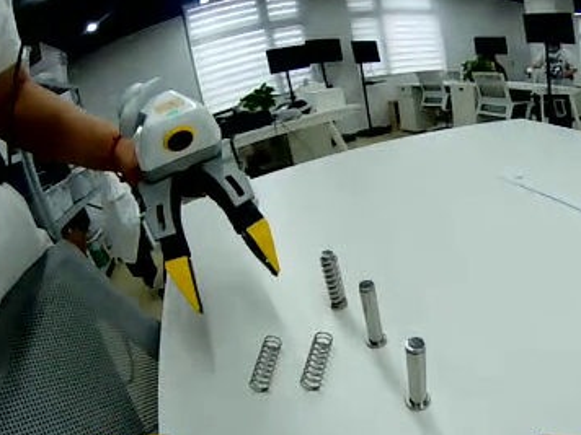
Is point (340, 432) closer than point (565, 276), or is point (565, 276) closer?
point (340, 432)

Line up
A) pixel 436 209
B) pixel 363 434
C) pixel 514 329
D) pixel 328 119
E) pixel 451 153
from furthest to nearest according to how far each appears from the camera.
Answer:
pixel 328 119
pixel 451 153
pixel 436 209
pixel 514 329
pixel 363 434

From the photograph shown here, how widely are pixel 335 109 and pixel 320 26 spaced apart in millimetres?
2993

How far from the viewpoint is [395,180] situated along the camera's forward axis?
0.625m

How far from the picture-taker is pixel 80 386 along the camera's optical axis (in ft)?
0.788

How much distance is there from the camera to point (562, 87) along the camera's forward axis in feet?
9.213

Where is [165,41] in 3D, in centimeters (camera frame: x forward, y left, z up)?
(411.7, 180.3, 248.5)

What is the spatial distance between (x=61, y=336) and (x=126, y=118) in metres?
0.205

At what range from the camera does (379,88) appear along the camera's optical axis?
4.893 m

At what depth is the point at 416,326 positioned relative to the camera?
26.5 cm

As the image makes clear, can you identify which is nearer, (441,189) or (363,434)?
(363,434)

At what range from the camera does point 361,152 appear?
2.921ft

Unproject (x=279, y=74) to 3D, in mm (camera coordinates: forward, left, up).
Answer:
(4608, 219, 2050)

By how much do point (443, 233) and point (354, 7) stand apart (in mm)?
5260

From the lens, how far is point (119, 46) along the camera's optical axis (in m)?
3.978

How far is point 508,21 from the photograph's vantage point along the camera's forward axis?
4811mm

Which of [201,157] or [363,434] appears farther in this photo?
[201,157]

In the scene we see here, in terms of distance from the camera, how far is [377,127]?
505.7 centimetres

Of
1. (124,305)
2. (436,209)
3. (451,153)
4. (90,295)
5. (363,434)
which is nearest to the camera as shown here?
(363,434)

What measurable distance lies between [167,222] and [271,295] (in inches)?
5.71

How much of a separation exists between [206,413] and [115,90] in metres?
4.988

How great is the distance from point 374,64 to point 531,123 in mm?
4343

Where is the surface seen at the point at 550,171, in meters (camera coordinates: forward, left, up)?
(0.516, -0.483, 0.113)
